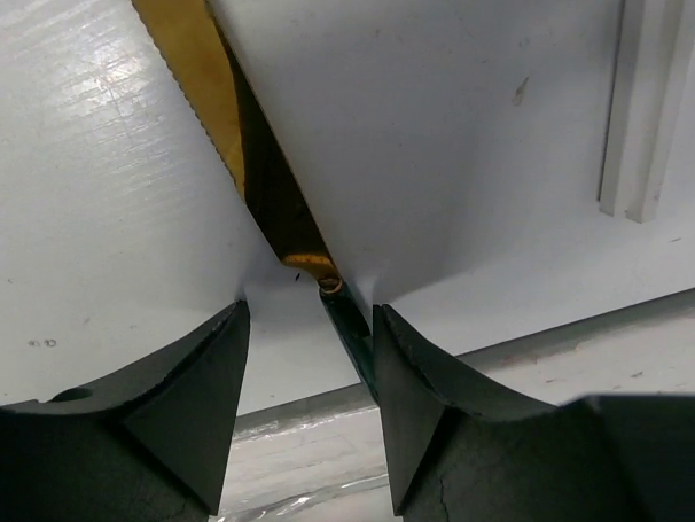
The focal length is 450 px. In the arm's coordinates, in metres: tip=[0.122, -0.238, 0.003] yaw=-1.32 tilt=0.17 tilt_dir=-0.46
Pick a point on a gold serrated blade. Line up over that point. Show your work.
Gold serrated blade: pixel (208, 93)
Spot straight below the gripper: (308, 307)
Error right in the image ≈ -0.019 m
Error up in the image ≈ 0.076 m
Image right, in the arm's axes = (cos(yaw), sin(yaw)) = (cos(-1.32), sin(-1.32)) = (0.248, -0.969)
Image up, in the arm's axes = (-sin(yaw), cos(yaw)) = (0.969, 0.248)
Move = error right · image right + error up · image up = -0.019 · (0.248, -0.969) + 0.076 · (0.969, 0.248) = (0.069, 0.037) m
Target = tip + move = (0.122, -0.238) + (0.069, 0.037) = (0.191, -0.201) m
Length of the move = √(0.069² + 0.037²) = 0.078 m
Lined up before the move (within 0.02 m)? 0.078 ≥ 0.02, so no
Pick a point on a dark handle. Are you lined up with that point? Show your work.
Dark handle: pixel (351, 335)
Spot straight below the gripper: (308, 307)
Error right in the image ≈ 0.014 m
Error up in the image ≈ -0.012 m
Image right, in the arm's axes = (cos(yaw), sin(yaw)) = (cos(-1.32), sin(-1.32)) = (0.248, -0.969)
Image up, in the arm's axes = (-sin(yaw), cos(yaw)) = (0.969, 0.248)
Move = error right · image right + error up · image up = 0.014 · (0.248, -0.969) + (-0.012) · (0.969, 0.248) = (-0.008, -0.017) m
Target = tip + move = (0.122, -0.238) + (-0.008, -0.017) = (0.114, -0.255) m
Length of the move = √((-0.008)² + (-0.017)²) = 0.019 m
Lined up (within 0.02 m)? 0.019 < 0.02, so yes
